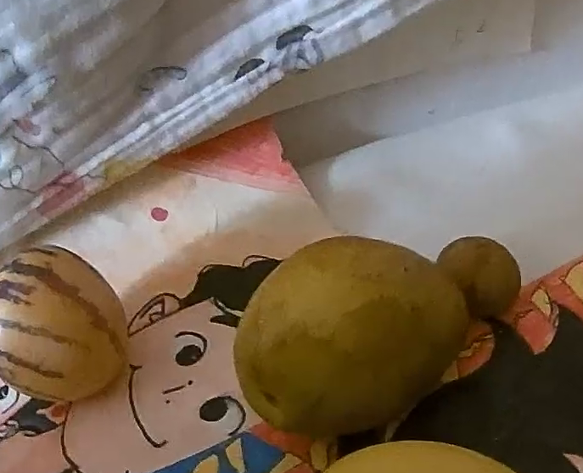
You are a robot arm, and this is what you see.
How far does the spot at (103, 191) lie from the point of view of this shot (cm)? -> 27.6
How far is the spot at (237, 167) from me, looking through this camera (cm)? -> 27.8
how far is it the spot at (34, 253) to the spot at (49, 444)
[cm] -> 6.6
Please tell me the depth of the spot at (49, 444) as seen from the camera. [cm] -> 20.6
